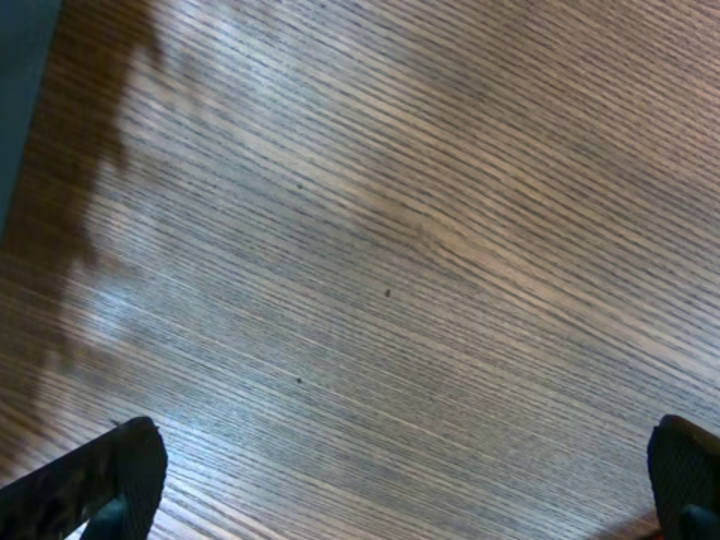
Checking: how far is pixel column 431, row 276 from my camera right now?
It's 160 millimeters away.

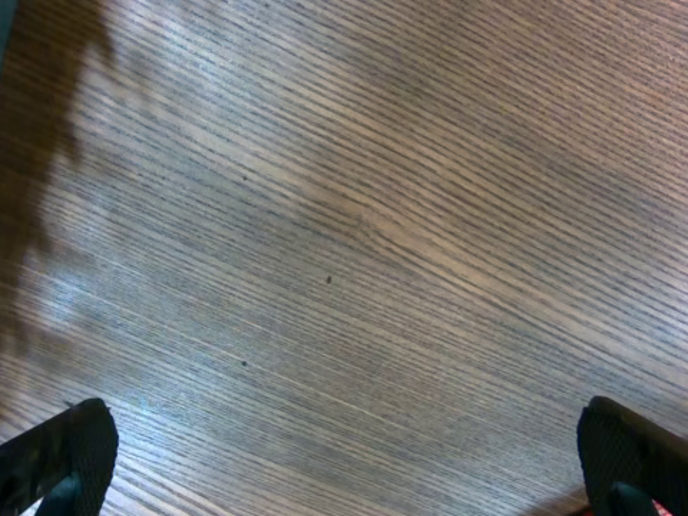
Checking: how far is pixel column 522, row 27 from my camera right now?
It's 143 millimeters away.

